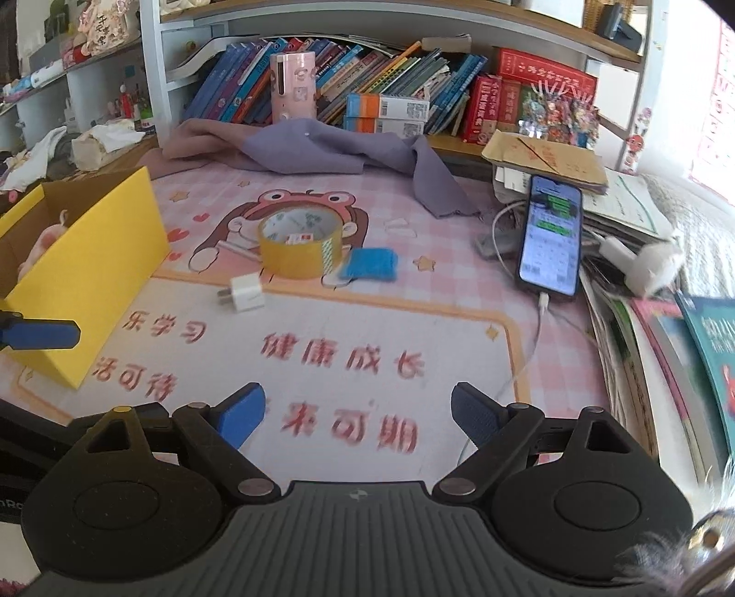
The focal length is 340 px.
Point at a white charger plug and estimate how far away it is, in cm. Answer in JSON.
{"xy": [246, 294], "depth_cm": 30.2}
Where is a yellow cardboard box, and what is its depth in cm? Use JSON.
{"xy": [92, 276], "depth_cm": 25.0}
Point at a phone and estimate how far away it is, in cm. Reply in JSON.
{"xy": [551, 239], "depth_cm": 34.1}
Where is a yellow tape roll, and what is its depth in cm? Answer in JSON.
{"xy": [301, 248], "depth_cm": 32.3}
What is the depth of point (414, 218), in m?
0.441
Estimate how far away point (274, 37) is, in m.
0.515
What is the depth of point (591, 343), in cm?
29.5
